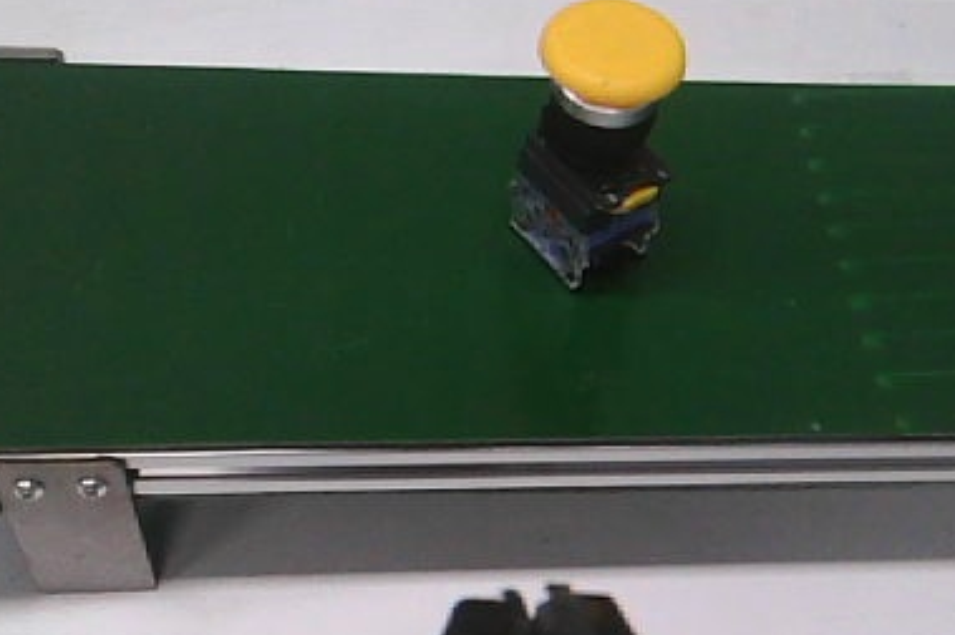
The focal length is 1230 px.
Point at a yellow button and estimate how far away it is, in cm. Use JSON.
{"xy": [611, 49], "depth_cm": 30.9}
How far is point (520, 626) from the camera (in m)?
0.115
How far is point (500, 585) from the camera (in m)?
0.384
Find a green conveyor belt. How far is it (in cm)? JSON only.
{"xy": [11, 255], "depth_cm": 34.9}
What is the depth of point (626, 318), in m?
0.358
